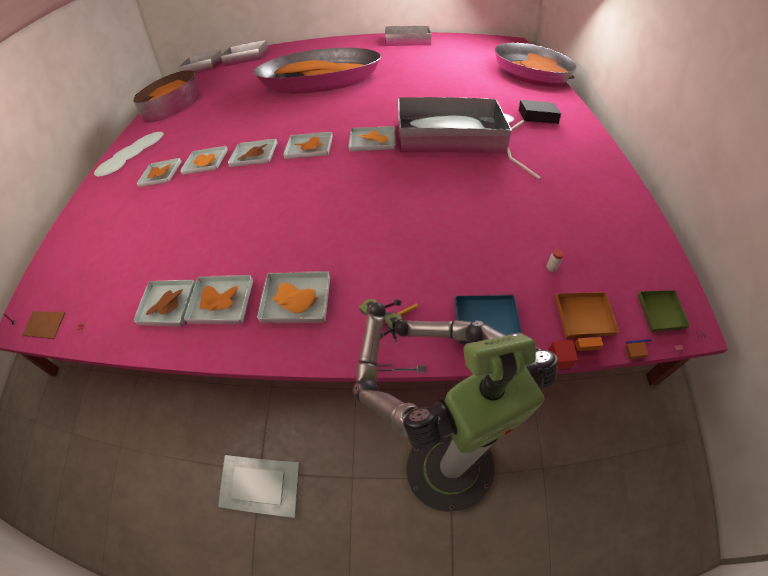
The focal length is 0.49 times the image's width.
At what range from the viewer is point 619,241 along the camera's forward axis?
2165 mm

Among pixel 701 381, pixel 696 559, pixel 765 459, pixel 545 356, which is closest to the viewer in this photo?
pixel 545 356

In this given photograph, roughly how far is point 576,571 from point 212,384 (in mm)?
2768

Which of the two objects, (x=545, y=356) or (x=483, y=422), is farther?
(x=545, y=356)

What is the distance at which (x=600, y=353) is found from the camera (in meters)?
1.723

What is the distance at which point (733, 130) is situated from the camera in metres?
1.610

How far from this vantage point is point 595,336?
177.5 centimetres

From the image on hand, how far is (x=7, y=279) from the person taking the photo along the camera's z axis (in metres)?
2.606

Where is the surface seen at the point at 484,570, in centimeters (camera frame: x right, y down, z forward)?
(58.5, 164.3, 172.5)

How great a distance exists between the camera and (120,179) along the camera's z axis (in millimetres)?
2959

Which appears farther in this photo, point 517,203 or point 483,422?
point 517,203

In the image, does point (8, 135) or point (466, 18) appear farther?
point (466, 18)

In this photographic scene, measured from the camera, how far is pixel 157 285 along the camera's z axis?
2129mm

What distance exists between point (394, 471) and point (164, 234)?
2.260m

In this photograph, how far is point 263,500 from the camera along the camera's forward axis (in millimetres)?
2000

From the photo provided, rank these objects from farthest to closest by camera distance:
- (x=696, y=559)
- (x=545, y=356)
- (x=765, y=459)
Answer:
1. (x=696, y=559)
2. (x=765, y=459)
3. (x=545, y=356)

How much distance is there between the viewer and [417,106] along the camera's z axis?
2.987 meters

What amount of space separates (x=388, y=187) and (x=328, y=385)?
1.410 m

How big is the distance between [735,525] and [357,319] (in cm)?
295.5

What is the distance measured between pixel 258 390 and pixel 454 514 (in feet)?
5.044

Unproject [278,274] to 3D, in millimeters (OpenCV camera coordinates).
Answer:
(-595, -76, 2081)

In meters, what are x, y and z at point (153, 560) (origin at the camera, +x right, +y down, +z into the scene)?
(-1.535, 1.815, 1.730)

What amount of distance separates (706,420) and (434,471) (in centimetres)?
211.0
